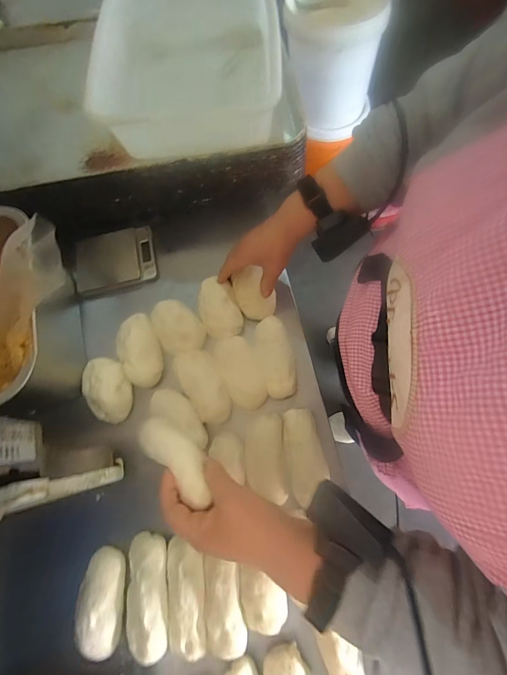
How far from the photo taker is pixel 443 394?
8.12 inches

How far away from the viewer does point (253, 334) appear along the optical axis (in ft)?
1.660

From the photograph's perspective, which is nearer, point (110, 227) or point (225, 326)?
point (225, 326)

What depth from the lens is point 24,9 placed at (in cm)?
78.0

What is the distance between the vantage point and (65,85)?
608 mm

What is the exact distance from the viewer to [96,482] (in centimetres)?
43.3

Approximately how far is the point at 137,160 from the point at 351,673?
2.264 feet

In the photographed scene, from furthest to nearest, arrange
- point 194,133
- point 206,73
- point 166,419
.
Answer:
point 206,73 → point 194,133 → point 166,419

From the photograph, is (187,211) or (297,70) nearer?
(187,211)

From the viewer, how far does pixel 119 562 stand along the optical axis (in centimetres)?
44.8

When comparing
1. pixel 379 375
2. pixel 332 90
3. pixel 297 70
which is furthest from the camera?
pixel 332 90

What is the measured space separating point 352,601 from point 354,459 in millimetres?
943

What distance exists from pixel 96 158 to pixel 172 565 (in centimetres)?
58.7

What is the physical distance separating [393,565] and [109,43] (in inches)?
29.22

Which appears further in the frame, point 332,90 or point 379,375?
point 332,90

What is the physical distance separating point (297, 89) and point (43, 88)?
0.836 metres

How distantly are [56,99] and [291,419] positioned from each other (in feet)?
2.214

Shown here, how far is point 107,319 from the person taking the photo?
629 millimetres

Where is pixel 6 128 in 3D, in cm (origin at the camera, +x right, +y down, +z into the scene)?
(-40.1, -34.7, 55.3)

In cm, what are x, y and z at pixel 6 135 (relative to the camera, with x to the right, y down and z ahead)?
(-39.7, -33.3, 55.0)

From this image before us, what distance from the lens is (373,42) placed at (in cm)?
97.5

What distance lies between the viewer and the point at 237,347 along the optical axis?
1.644 ft

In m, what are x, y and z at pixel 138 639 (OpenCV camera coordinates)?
(-0.121, 0.323, 0.420)
